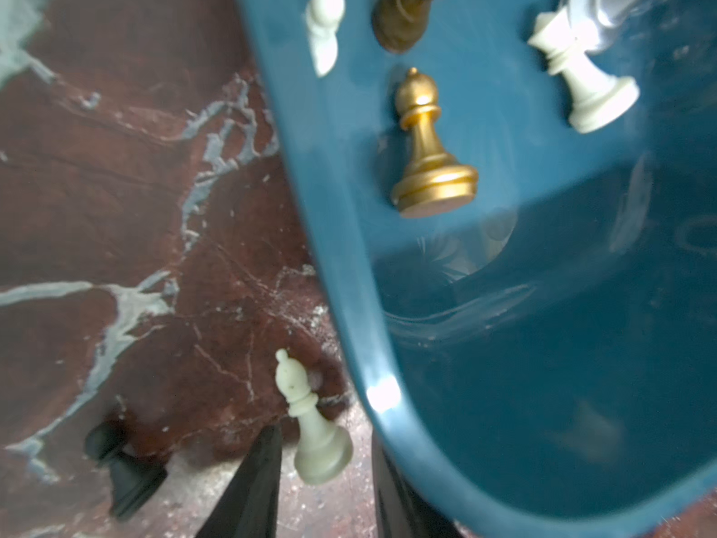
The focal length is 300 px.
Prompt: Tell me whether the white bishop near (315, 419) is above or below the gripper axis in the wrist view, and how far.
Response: 0.3 centimetres up

